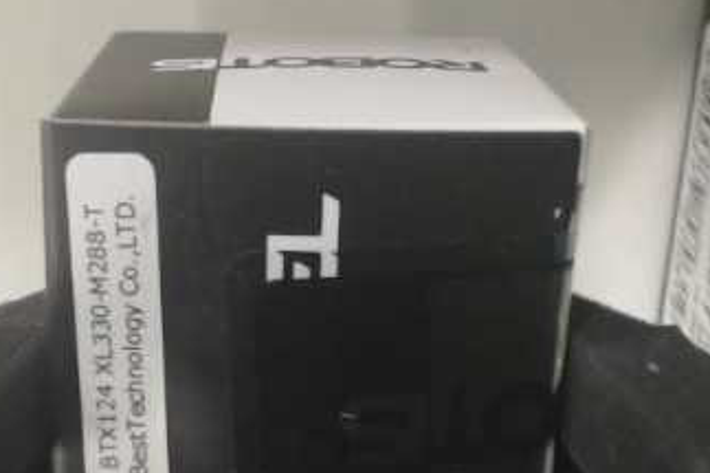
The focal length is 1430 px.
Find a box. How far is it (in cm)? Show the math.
Pixel: (311, 236)
Endpoints: (58, 364), (557, 377)
Size in pixels = sqrt((557 - 58)**2 + (377 - 364)**2) = 499 px
True size ~ 4.4 cm
Depth = focal length * true size / size in pixels = 1430 * 4.4 / 499 = 12.6 cm
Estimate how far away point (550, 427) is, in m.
0.126
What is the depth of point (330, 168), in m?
0.116
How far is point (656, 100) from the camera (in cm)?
20.1
